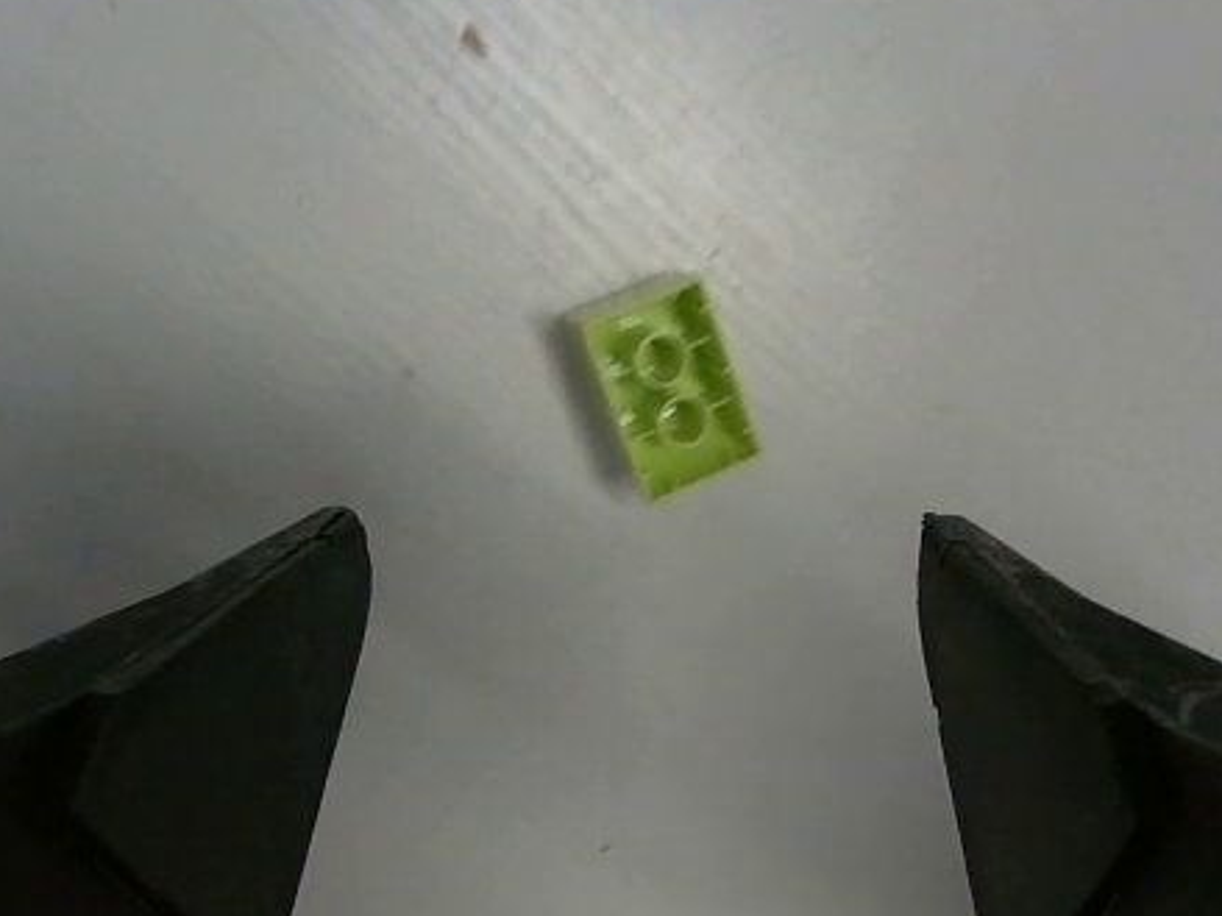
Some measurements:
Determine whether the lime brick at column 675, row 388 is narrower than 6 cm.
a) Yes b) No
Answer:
a
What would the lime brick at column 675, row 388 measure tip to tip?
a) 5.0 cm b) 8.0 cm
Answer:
a
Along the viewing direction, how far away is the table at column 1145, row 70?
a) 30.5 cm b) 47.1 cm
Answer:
a
